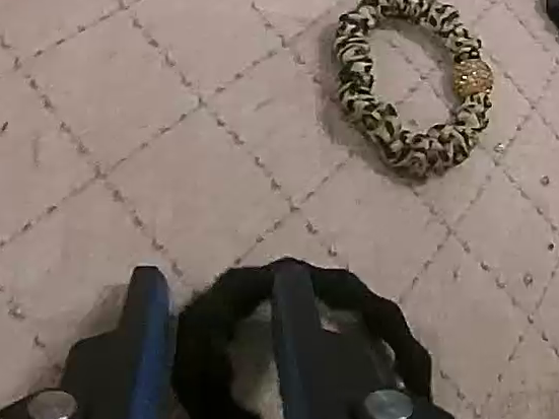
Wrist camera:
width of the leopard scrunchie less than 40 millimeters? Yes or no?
No

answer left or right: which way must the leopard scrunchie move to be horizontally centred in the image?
Left

